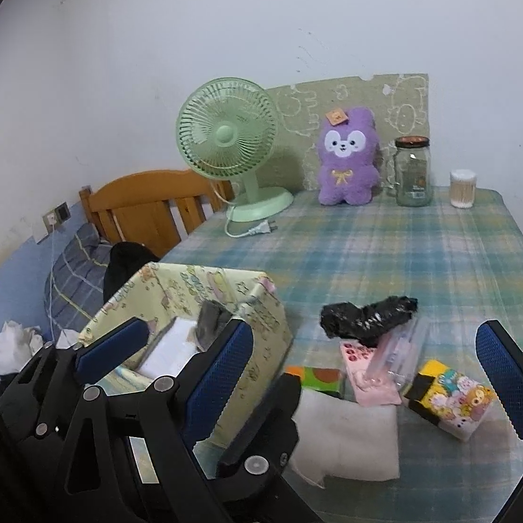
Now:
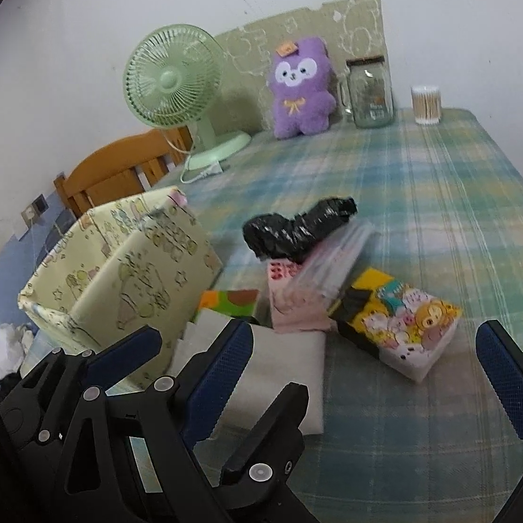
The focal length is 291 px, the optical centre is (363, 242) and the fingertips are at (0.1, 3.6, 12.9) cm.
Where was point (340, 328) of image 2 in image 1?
[410, 404]
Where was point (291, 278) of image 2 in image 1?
[366, 361]
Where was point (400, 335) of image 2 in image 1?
[456, 410]
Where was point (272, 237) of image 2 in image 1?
[348, 324]
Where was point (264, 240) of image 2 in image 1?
[339, 325]
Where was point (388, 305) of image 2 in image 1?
[447, 389]
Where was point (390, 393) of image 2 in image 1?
[444, 449]
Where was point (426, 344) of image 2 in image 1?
[474, 417]
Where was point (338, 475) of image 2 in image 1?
[408, 505]
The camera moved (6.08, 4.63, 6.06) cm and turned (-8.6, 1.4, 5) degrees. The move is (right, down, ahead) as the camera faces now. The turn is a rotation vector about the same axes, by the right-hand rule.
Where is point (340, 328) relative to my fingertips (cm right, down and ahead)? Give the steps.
Same point in image 1: (410, 404)
Lens distortion: too large to triangulate
Depth by eye ≈ 18.4 cm
Right of the camera ≈ -1.5 cm
Down from the camera ≈ 5.6 cm
From the fingertips = (right, down, depth) - fingertips = (-1.5, 5.6, 18.4) - (0.1, 3.6, 12.9) = (-1.6, 2.0, 5.5) cm
Would closing now pinch that exact spot? no
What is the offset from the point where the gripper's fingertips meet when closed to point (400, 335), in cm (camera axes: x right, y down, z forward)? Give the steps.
Same point in image 1: (456, 410)
Lens distortion: too large to triangulate
Depth by eye ≈ 16.5 cm
Right of the camera ≈ 2.2 cm
Down from the camera ≈ 5.5 cm
From the fingertips = (right, down, depth) - fingertips = (2.2, 5.5, 16.5) - (0.1, 3.6, 12.9) = (2.1, 1.9, 3.6) cm
Would closing now pinch that exact spot? no
